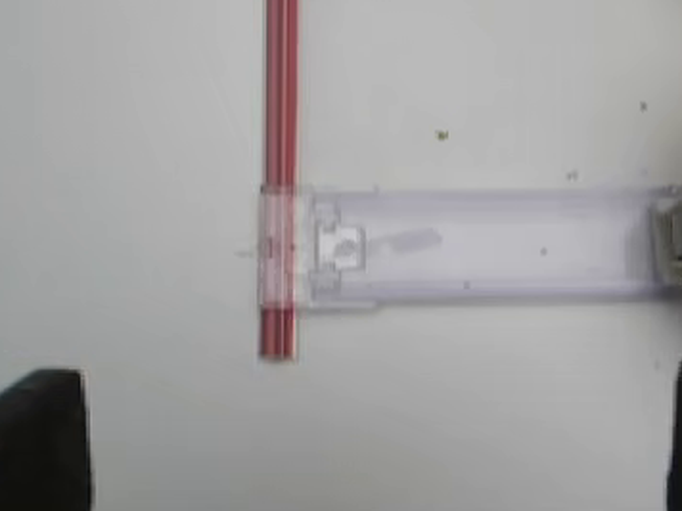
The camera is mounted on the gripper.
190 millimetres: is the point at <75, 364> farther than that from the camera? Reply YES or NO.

YES.

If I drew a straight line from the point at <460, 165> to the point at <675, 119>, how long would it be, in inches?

2.7 inches.

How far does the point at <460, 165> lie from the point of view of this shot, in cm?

29.5 centimetres.

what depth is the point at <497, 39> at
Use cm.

30.1 centimetres.

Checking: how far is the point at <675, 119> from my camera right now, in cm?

29.4 centimetres.

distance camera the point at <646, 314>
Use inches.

11.2 inches.

